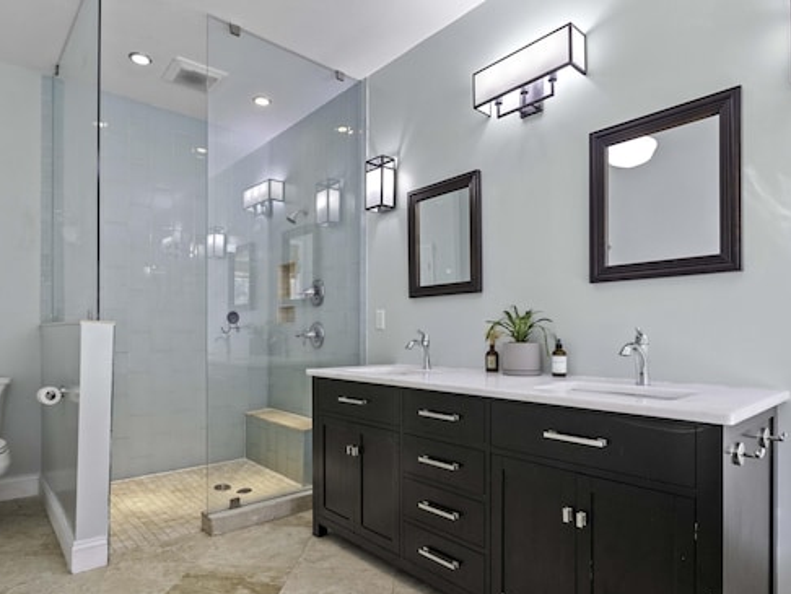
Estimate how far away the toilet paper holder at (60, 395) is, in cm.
233.8
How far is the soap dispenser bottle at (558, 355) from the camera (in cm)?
202.5
